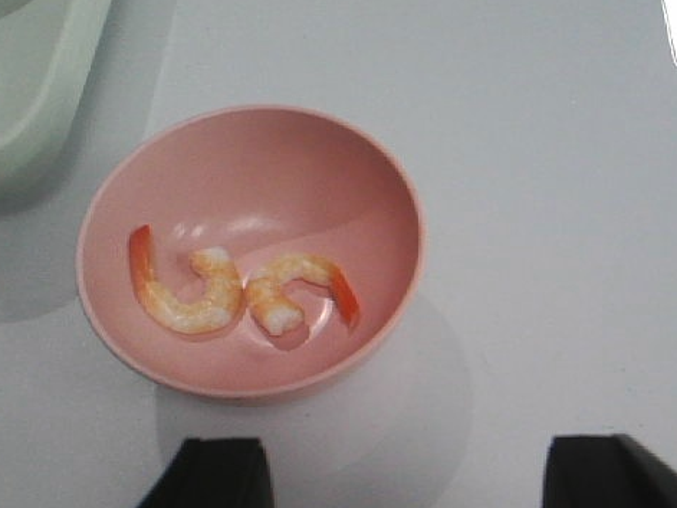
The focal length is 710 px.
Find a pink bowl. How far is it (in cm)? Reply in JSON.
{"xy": [259, 182], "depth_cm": 32.7}
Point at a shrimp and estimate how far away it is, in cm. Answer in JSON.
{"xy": [201, 315], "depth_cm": 30.9}
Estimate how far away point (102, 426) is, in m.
0.303
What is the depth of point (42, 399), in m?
0.308
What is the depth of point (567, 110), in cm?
39.1
